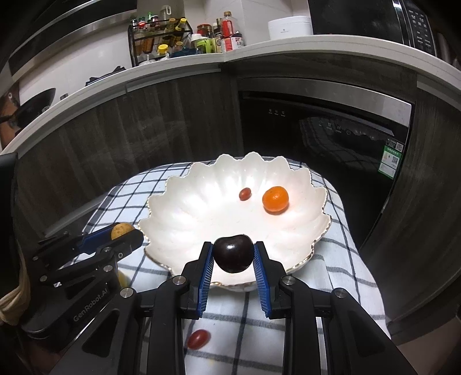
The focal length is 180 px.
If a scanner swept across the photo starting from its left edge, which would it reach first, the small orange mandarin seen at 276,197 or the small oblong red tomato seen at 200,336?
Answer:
The small oblong red tomato
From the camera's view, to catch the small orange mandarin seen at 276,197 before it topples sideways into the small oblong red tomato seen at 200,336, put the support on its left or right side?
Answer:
Left
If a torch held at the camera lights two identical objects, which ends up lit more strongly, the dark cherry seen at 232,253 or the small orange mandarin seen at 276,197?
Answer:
The dark cherry
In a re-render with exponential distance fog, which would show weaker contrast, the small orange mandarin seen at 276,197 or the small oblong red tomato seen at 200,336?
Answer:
The small orange mandarin
